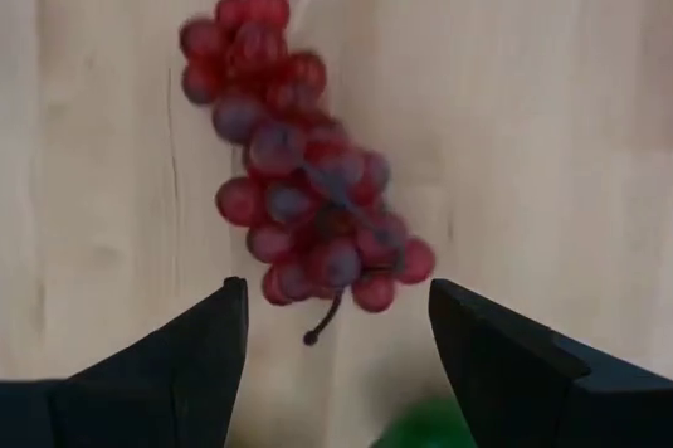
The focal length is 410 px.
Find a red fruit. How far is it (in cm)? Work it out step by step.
Pixel: (238, 198)
Edges: (230, 180), (253, 226)
Size in the image = √((253 - 230)² + (226 - 180)²) = 51 px
Physical size ≈ 1.8 cm
Depth = focal length · physical size / size in the image = 410 · 1.8 / 51 = 14.5 cm
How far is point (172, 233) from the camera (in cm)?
18.6
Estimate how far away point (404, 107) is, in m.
0.169
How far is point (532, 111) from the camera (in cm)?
16.4
